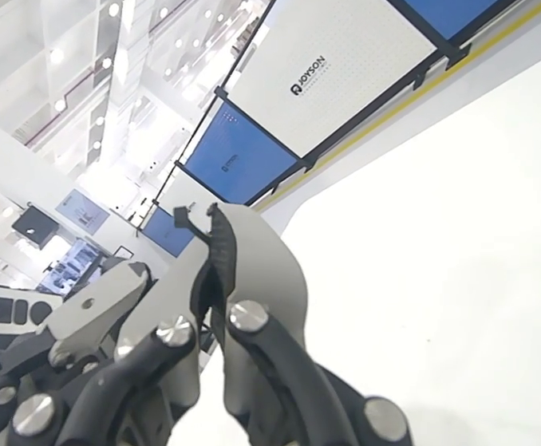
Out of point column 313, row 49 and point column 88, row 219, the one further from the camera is point column 88, row 219.
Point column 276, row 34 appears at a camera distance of 2.51 metres.
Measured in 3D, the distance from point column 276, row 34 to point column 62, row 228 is 3.93 metres.
